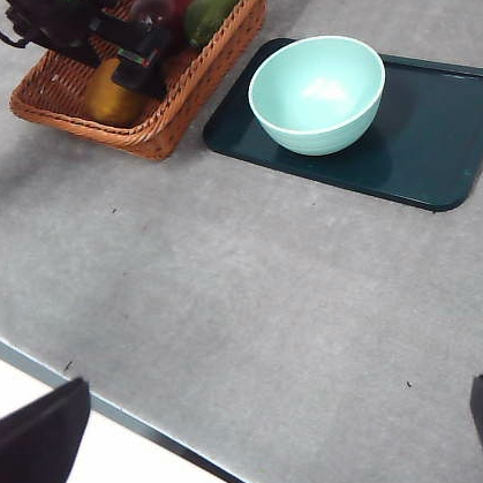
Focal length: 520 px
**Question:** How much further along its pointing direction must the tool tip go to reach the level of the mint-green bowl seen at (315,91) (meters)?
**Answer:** 0.426 meters

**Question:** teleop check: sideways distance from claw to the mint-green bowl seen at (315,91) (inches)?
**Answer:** right by 1.3 inches

